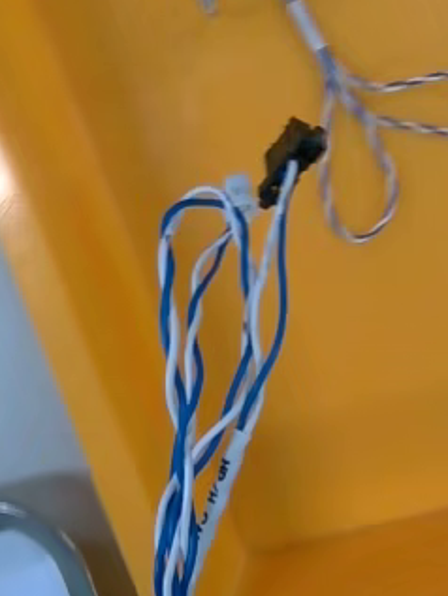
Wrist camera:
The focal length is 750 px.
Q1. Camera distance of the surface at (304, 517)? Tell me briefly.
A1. The camera is 12.2 in from the surface at (304, 517).

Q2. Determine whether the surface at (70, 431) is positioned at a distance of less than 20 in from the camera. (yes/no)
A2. yes

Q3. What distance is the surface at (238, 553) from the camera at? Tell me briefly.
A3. The depth is 12.2 in.

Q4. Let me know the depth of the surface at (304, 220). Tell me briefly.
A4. 11.2 in or so.

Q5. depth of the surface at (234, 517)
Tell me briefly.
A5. Around 12.4 in.

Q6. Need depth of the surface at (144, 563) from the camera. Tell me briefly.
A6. It's 10.1 in away.

